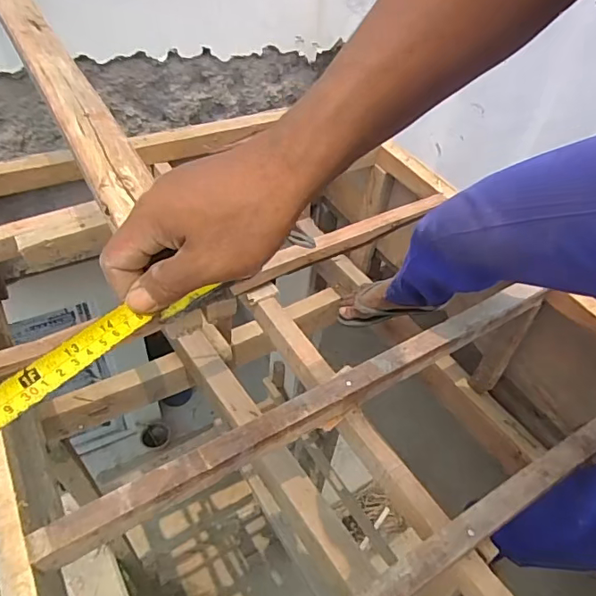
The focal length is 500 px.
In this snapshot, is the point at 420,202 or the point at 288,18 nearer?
the point at 420,202

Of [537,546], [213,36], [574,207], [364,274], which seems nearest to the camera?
[574,207]

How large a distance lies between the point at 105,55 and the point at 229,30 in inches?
11.36

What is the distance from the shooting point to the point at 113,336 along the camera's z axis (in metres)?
0.29

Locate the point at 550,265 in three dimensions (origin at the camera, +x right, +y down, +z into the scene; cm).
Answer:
(29.9, -3.8, 59.4)

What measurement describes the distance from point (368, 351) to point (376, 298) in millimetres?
1000

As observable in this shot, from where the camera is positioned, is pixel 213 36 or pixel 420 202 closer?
pixel 420 202

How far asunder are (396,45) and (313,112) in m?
0.05

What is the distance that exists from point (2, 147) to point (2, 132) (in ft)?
0.12

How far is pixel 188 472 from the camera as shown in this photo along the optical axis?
0.61 m

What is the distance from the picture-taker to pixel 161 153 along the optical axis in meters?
1.12

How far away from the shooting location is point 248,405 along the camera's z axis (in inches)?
40.69

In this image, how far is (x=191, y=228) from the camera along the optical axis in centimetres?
26.6

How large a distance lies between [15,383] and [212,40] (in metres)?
1.13

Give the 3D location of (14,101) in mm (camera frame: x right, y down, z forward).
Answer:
(-604, -419, 1070)

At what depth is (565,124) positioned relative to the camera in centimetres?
211.2

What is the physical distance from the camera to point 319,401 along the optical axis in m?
0.69

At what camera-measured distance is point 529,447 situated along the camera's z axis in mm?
1033

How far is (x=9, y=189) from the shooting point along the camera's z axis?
1.02m

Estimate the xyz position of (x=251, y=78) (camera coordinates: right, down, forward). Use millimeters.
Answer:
(-120, -562, 1289)

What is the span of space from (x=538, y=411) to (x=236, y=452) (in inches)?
28.54

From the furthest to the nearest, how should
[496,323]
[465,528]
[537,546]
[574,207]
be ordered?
[496,323] → [537,546] → [465,528] → [574,207]

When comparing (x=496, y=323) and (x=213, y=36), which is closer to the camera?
(x=496, y=323)
